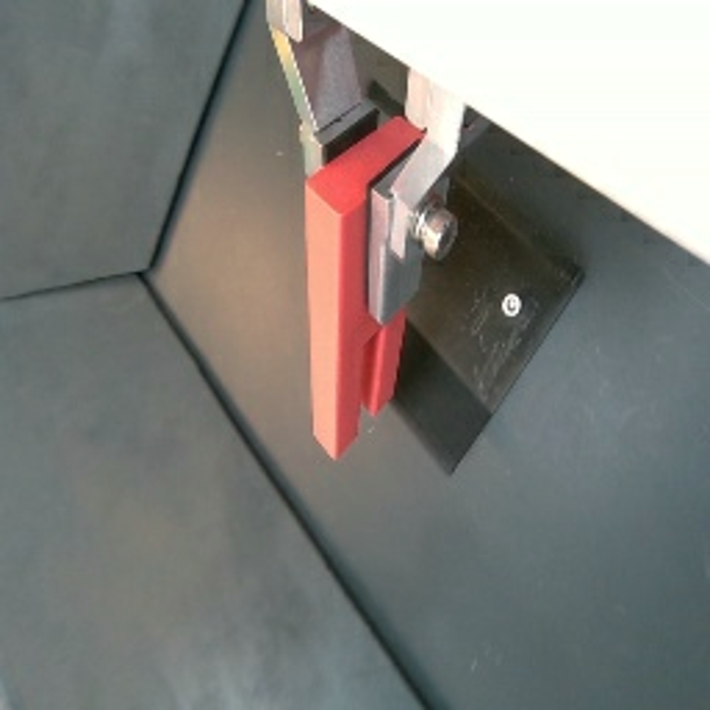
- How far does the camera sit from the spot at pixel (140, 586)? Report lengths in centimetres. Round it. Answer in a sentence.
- From where the picture was taken, the spot at pixel (140, 586) is about 31cm away.
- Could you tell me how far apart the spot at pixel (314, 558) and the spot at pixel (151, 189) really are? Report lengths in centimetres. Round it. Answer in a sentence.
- A straight line from the spot at pixel (314, 558) to the spot at pixel (151, 189) would be 27cm long.
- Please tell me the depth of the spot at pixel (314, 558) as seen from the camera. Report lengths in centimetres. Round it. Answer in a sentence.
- Measured from the camera, the spot at pixel (314, 558) is 33cm away.
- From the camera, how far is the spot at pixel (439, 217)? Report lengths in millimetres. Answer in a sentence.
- The estimated depth of the spot at pixel (439, 217) from the camera is 108mm.
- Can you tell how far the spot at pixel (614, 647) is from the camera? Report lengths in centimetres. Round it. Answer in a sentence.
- The range from the camera to the spot at pixel (614, 647) is 24cm.
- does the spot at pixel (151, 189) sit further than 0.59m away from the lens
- no
